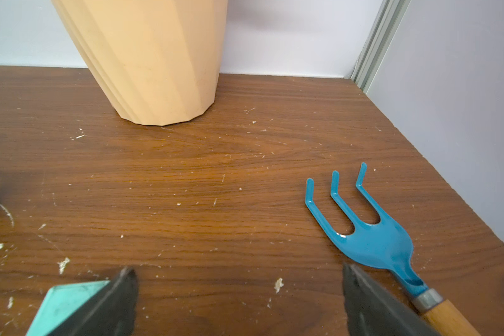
Laterally, the ribbed peach flowerpot at 151,53 lies away from the gripper tips by 7.9cm left.
For the fingers to point right at the ribbed peach flowerpot at 151,53, the wrist-cam view says move up.
Ignoring sideways offset, the ribbed peach flowerpot at 151,53 is ahead of the fingertips along the gripper's axis by 17.2cm.
